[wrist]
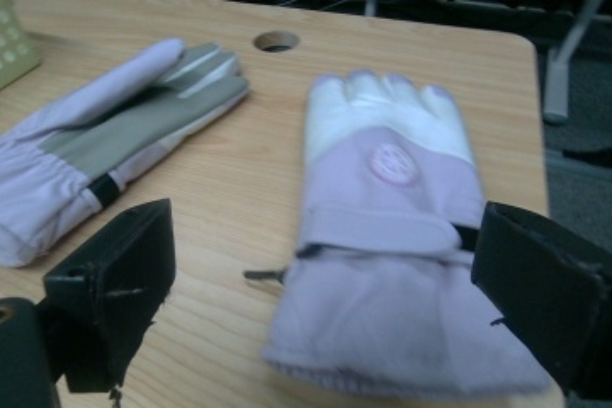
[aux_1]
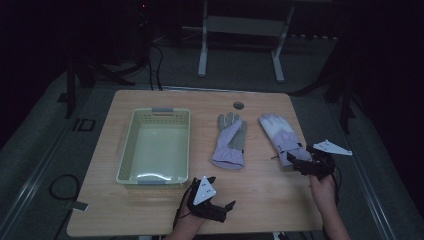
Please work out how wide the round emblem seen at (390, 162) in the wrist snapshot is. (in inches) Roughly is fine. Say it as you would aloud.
one inch

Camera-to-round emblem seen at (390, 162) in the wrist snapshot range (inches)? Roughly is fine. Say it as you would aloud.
eight inches

